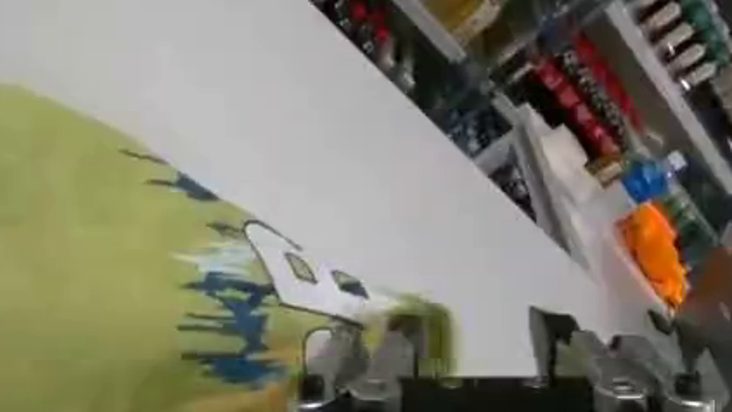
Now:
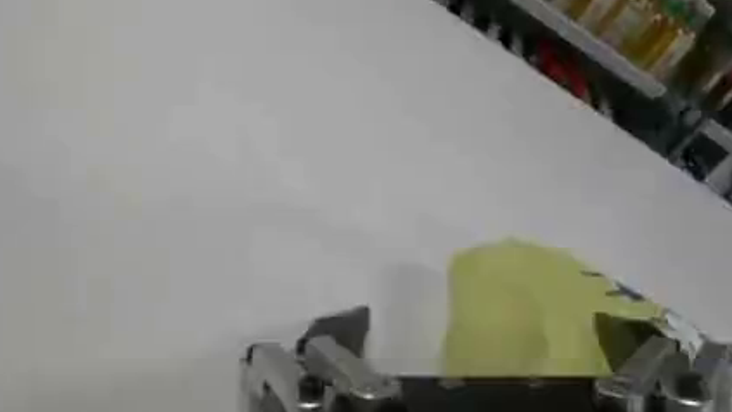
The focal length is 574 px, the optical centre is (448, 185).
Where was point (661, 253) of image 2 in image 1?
[360, 188]
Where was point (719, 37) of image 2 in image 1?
[521, 14]
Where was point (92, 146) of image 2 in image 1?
out of view
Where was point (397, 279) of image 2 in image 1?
out of view
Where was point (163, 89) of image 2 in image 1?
out of view
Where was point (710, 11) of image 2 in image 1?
out of view
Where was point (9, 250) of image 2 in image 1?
out of view
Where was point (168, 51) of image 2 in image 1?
out of view
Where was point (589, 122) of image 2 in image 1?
[331, 44]
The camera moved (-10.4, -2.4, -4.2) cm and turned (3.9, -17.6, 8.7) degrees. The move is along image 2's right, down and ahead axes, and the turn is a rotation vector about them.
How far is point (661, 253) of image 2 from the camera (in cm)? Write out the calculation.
Same point in image 1: (360, 188)
Lens distortion: small
Corrected for the turn = (360, 188) rotated by (-3.9, 17.6, -8.7) degrees = (542, 227)
Shift in x = 542 - 661 = -119 px
Pixels from centre = 542 - 448 = 94 px
Depth = (focal length · move right - pixels from centre · move ahead) / shift = (574 · (-10.4) - 94 · (-4.2)) / (-119) = (-5969.6 - (-394.8)) / (-119) = -5574.8 / (-119) = 46.8 cm
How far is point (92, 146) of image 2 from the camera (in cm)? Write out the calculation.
Same point in image 1: out of view, so can't triangulate
Depth by eye ≈ 21.9 cm
